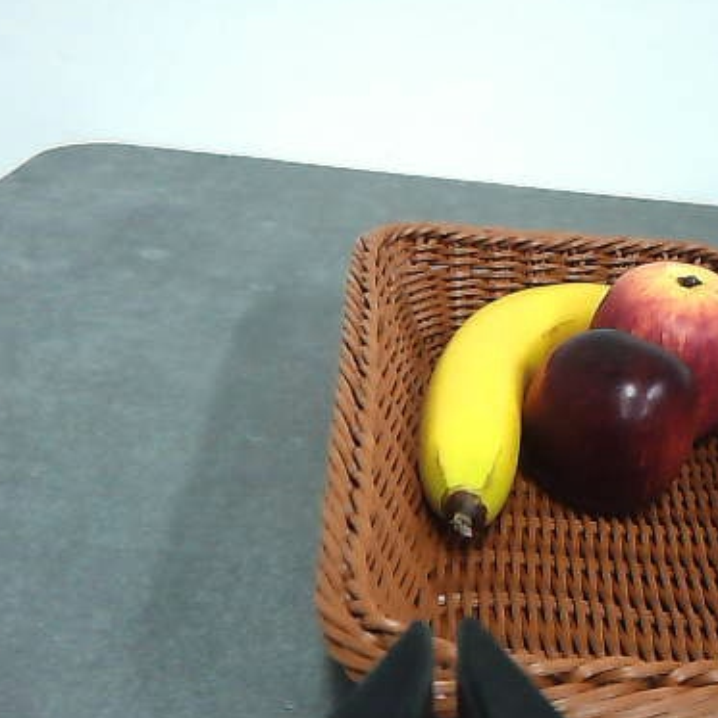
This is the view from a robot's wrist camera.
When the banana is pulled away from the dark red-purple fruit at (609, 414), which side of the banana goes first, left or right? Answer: left
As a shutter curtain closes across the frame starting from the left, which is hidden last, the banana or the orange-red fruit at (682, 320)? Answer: the orange-red fruit
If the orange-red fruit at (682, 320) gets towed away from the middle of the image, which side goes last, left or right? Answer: left
